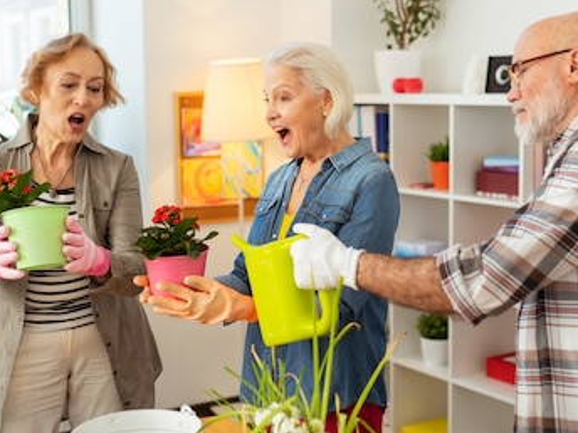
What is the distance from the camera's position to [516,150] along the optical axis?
385cm

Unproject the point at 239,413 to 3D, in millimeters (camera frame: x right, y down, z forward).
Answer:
(-71, 283, 1487)

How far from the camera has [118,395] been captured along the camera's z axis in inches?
101

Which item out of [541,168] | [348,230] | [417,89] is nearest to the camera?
[348,230]

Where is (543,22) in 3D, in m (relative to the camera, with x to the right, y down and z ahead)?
(0.45, -0.35, 1.84)

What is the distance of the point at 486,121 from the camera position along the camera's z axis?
12.4ft

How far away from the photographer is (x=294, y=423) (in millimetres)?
1347

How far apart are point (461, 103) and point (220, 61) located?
1.10 m

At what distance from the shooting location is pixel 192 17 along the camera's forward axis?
4.37 metres

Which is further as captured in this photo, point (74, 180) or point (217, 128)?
point (217, 128)

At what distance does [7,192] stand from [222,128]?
6.29 ft

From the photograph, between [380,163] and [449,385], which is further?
[449,385]

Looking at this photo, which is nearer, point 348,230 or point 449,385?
point 348,230

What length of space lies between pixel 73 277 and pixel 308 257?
94cm

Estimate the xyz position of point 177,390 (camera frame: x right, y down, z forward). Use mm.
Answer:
(-487, 758, 4522)

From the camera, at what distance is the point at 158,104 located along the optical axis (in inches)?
170

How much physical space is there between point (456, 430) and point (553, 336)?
219cm

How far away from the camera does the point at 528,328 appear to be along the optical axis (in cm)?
183

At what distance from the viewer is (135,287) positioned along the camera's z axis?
2.46m

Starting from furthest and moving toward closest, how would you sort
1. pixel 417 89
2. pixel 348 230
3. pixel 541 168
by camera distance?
pixel 417 89 → pixel 541 168 → pixel 348 230

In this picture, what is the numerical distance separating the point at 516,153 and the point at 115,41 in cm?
180

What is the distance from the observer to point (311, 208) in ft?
7.40

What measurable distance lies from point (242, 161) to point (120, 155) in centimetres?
189
